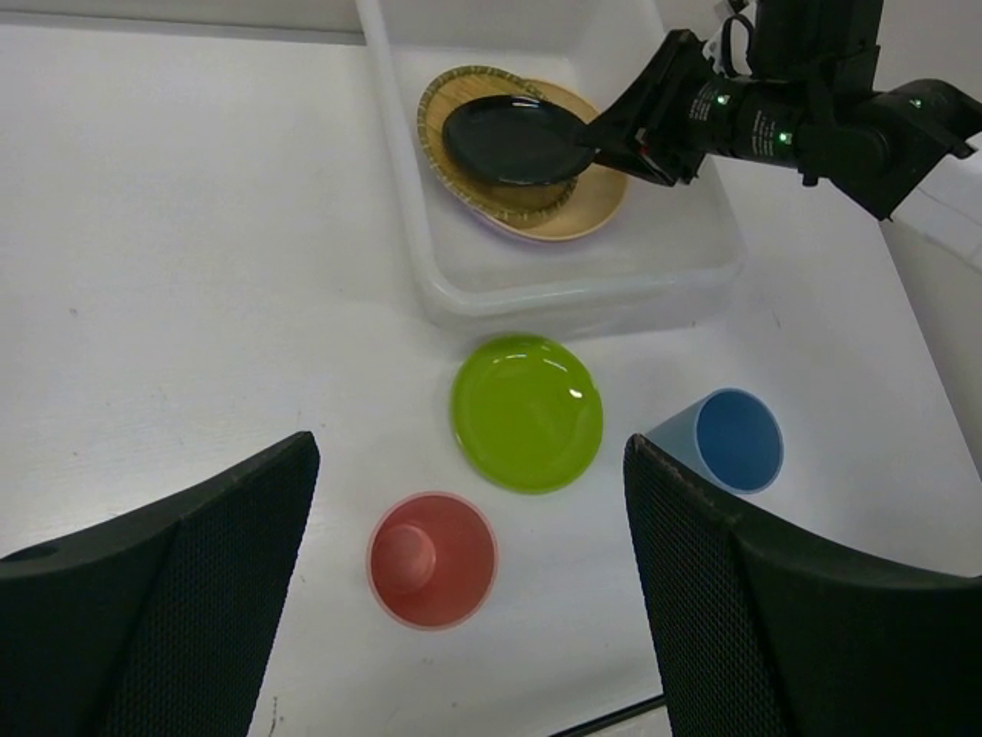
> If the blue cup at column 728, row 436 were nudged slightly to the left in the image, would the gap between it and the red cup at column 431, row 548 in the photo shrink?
yes
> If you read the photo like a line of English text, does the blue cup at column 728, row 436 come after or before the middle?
after
